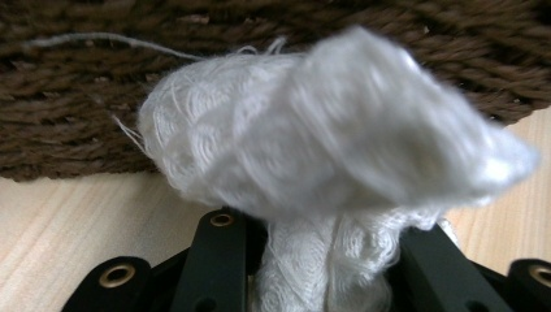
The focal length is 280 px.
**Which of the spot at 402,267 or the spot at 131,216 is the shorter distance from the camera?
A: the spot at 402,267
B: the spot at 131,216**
A: the spot at 402,267

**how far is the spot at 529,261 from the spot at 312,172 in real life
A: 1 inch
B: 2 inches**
B: 2 inches

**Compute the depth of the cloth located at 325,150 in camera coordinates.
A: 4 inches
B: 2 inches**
B: 2 inches

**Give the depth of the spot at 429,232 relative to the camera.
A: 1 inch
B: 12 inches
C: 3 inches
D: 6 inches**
C: 3 inches

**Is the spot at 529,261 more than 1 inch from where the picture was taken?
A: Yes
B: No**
A: Yes

